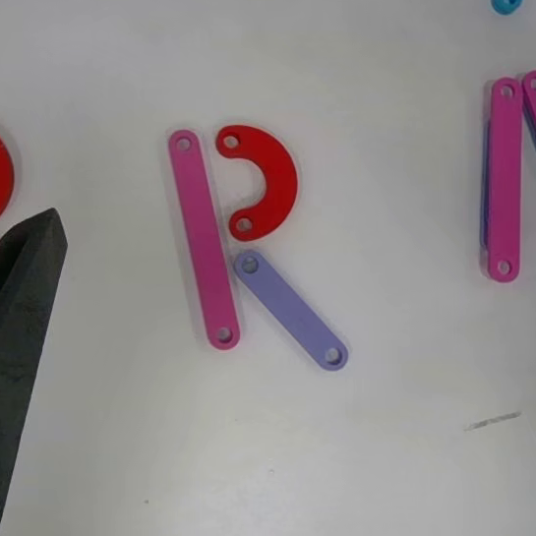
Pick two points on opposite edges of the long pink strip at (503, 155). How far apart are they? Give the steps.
Physical span ≈ 13.1 cm
Opposite edges: (502, 281), (505, 78)
Span in the image = √((505 − 502)² + (281 − 78)²) = 203 px
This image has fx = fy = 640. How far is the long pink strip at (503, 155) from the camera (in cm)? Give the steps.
Distance = focal length × physical span / span in the image = 640 × 13.1 / 203 = 41.3 cm
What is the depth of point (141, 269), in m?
0.361
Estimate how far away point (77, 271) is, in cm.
35.5
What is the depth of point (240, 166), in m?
0.379
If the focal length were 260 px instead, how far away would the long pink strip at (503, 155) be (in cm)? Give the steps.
Distance = focal length × physical span / span in the image = 260 × 13.1 / 203 = 16.8 cm
